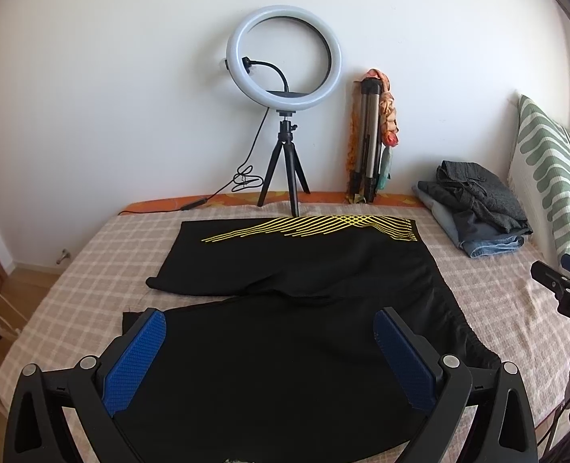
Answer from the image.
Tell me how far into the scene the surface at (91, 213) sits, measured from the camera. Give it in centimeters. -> 66
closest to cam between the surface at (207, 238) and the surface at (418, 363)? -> surface at (418, 363)
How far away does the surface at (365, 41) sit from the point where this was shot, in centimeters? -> 43
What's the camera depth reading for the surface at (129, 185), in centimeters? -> 62
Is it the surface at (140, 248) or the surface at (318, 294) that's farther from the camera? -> surface at (140, 248)
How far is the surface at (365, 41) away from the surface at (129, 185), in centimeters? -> 75
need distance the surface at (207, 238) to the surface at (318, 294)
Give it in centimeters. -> 25
